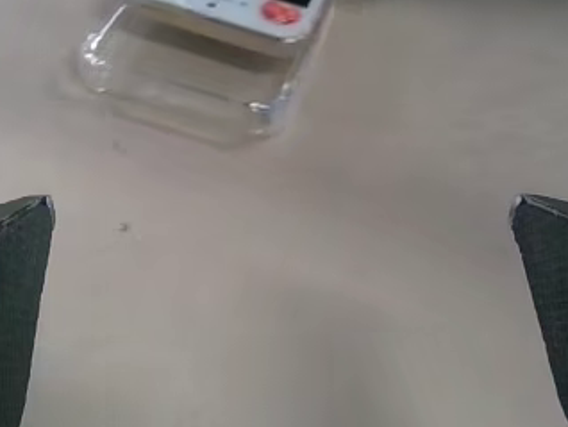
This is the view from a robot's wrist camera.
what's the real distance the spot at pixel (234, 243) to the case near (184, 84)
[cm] The distance is about 5.2 cm.
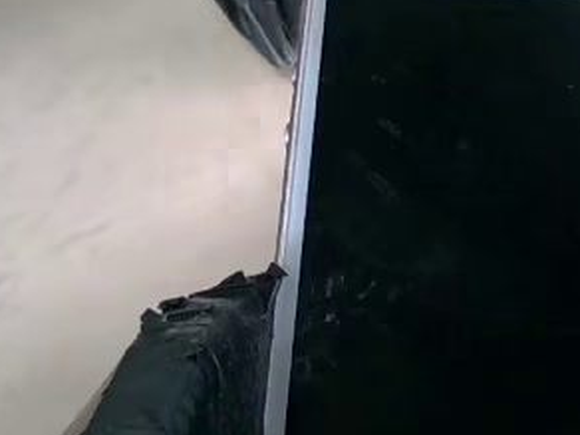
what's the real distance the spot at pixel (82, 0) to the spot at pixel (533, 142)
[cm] The distance is about 14.4 cm.
